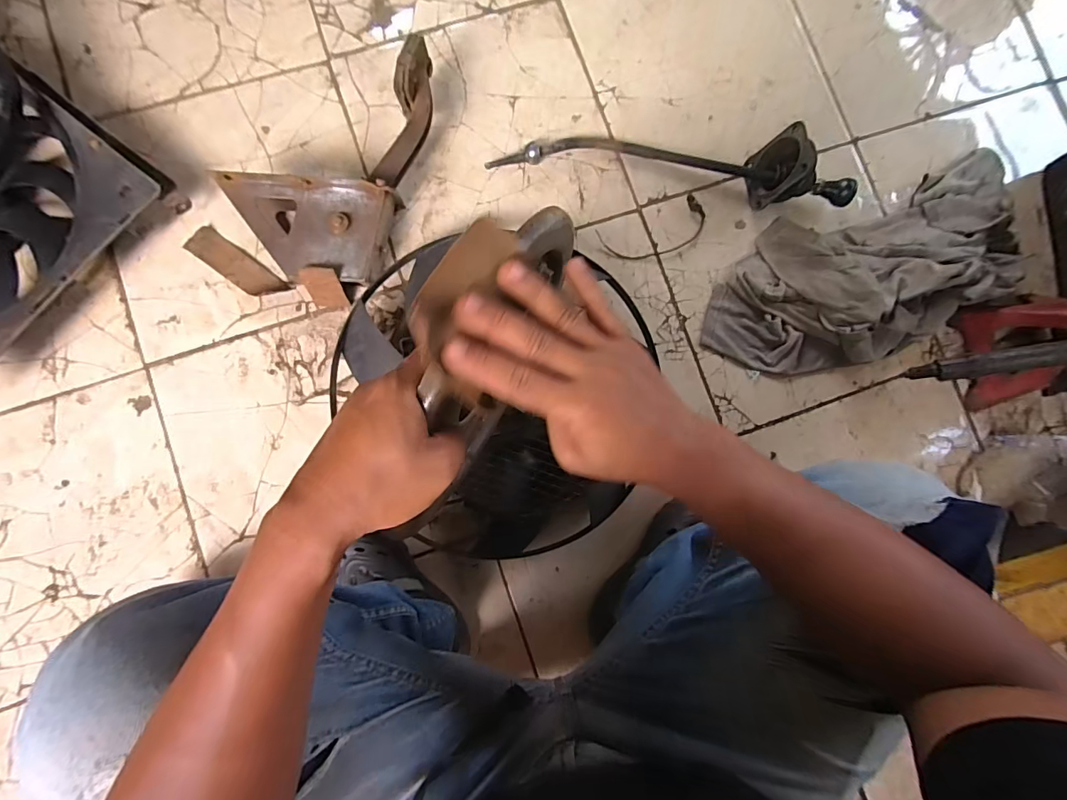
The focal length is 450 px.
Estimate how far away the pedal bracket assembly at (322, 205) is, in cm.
68.2
